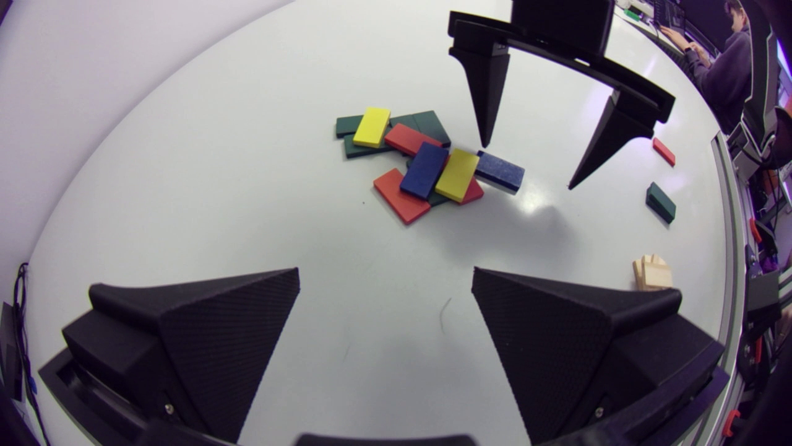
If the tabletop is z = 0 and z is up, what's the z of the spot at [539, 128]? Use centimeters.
0.0
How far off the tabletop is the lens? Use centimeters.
17.6
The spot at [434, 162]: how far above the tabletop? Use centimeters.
1.6
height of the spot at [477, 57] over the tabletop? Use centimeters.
8.2
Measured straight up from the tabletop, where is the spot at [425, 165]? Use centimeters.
1.5
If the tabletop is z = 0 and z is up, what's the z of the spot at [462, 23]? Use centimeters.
9.9
